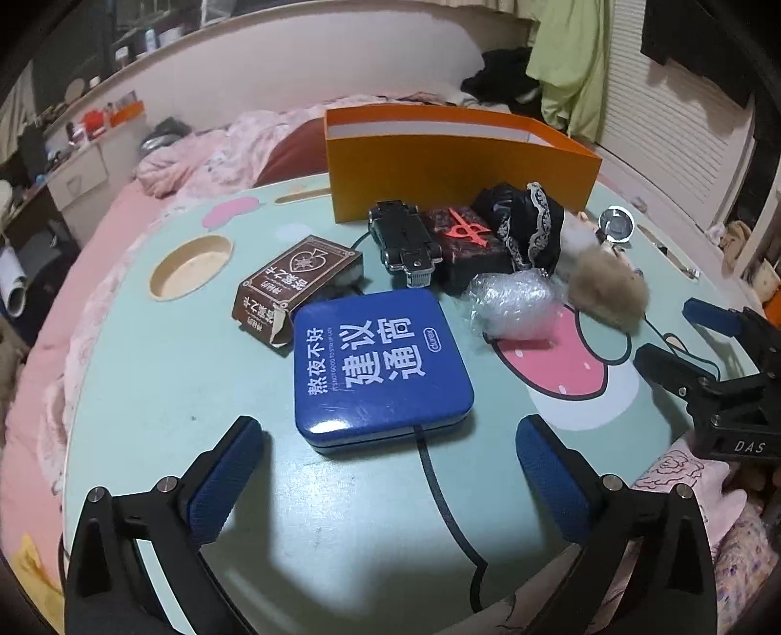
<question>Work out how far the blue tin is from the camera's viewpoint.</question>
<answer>Approximately 4.3 inches</answer>
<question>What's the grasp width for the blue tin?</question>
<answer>Approximately 2.5 inches</answer>
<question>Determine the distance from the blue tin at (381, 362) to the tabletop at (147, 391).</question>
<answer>Approximately 5.1 inches</answer>
